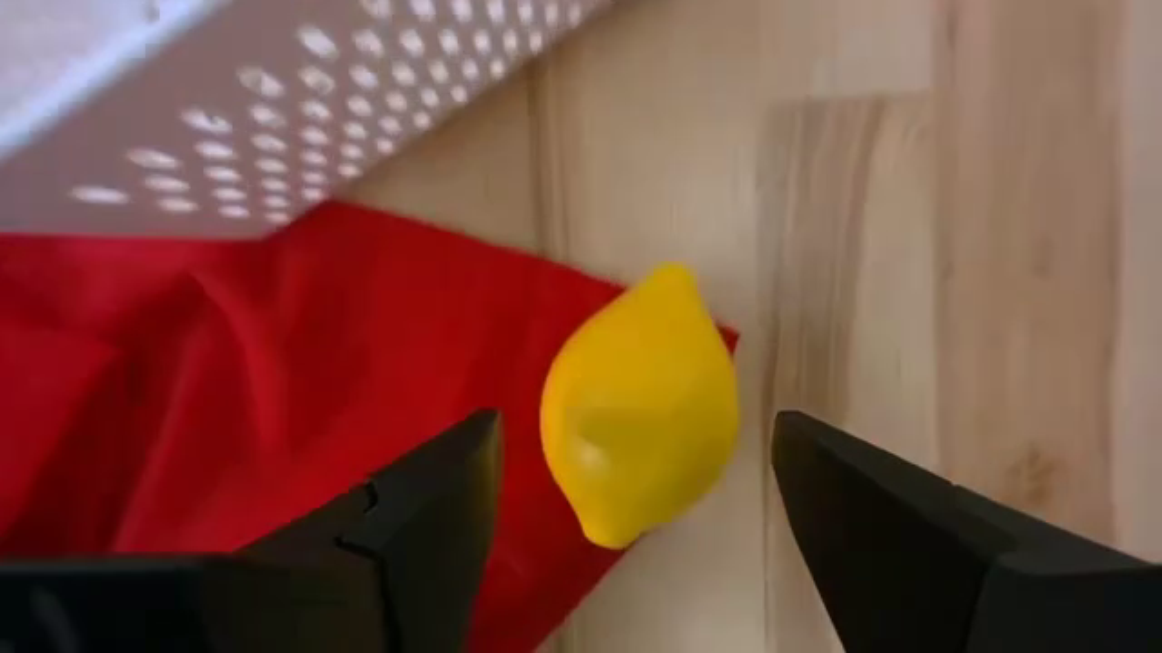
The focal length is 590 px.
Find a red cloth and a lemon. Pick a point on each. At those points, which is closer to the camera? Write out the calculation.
Red cloth: pixel (216, 399), depth ≈ 15.8 cm
Lemon: pixel (640, 430), depth ≈ 12.0 cm
Comparison: 12.0 < 15.8
Closer: lemon
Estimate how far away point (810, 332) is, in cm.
15.5
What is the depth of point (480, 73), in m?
0.135
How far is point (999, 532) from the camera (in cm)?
6.2
